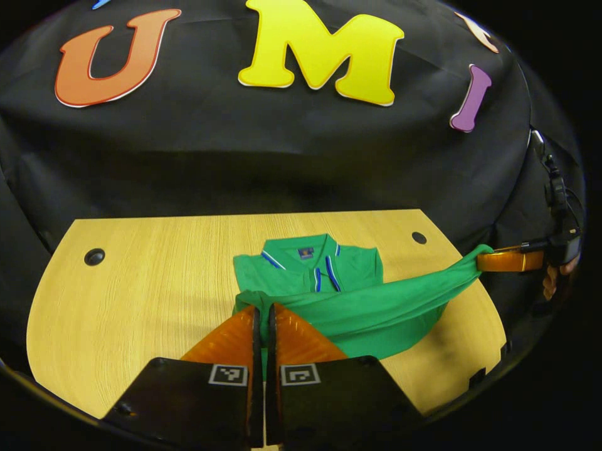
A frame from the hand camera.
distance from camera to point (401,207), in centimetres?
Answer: 63.3
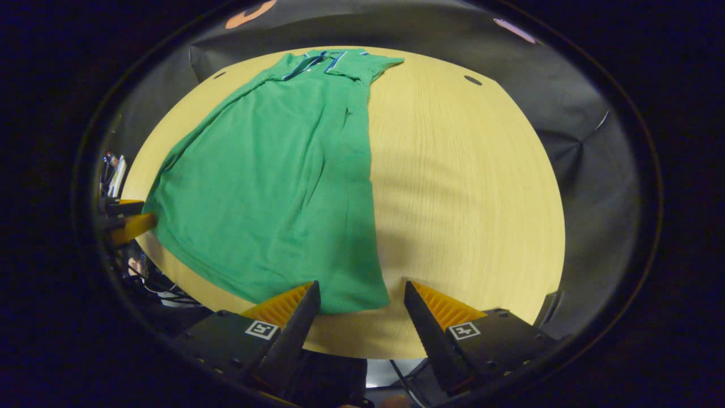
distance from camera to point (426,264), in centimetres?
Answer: 14.6
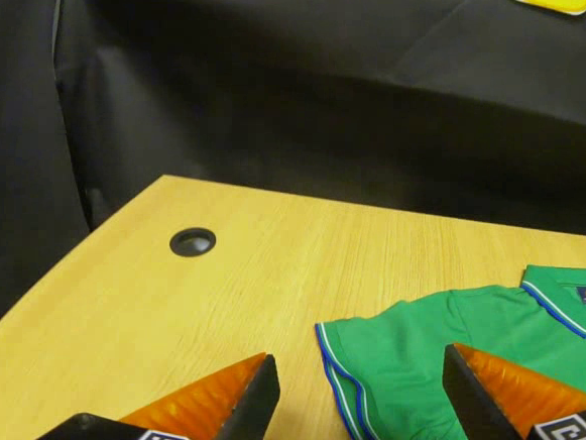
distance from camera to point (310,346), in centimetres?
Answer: 23.5
